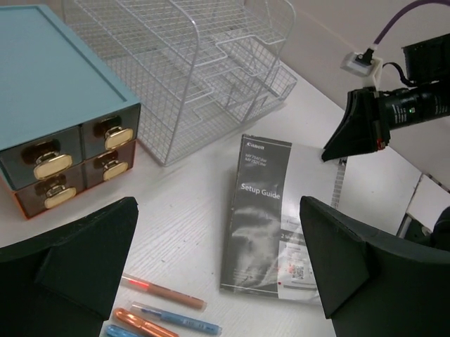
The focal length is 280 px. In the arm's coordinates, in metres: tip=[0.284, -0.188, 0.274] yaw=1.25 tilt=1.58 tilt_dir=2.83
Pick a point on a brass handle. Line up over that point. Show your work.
Brass handle: at (50, 163)
Going straight down, the gripper lands at: (158, 312)
Offset right in the picture ≈ -0.144 m
Offset up in the picture ≈ 0.110 m
Picture right, in the arm's axes = (cos(yaw), sin(yaw)) = (cos(1.25), sin(1.25)) = (0.315, 0.949)
Picture up, in the arm's axes = (-sin(yaw), cos(yaw)) = (-0.949, 0.315)
Move = offset right * picture right + offset up * picture up = -0.144 * (0.315, 0.949) + 0.110 * (-0.949, 0.315) = (-0.150, -0.102) m
Goal = tip + move = (0.284, -0.188) + (-0.150, -0.102) = (0.134, -0.290) m
Distance to move = sqrt((-0.150)^2 + (-0.102)^2) = 0.181 m
Lined up before the move (within 0.02 m)? 0.181 >= 0.02, so no
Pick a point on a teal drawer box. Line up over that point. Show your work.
Teal drawer box: at (69, 111)
Going straight down, the gripper lands at: (158, 312)
Offset right in the picture ≈ -0.140 m
Offset up in the picture ≈ 0.162 m
Picture right, in the arm's axes = (cos(yaw), sin(yaw)) = (cos(1.25), sin(1.25)) = (0.315, 0.949)
Picture up, in the arm's axes = (-sin(yaw), cos(yaw)) = (-0.949, 0.315)
Move = offset right * picture right + offset up * picture up = -0.140 * (0.315, 0.949) + 0.162 * (-0.949, 0.315) = (-0.198, -0.082) m
Goal = tip + move = (0.284, -0.188) + (-0.198, -0.082) = (0.086, -0.270) m
Distance to move = sqrt((-0.198)^2 + (-0.082)^2) = 0.214 m
Lined up before the move (within 0.02 m)? 0.214 >= 0.02, so no
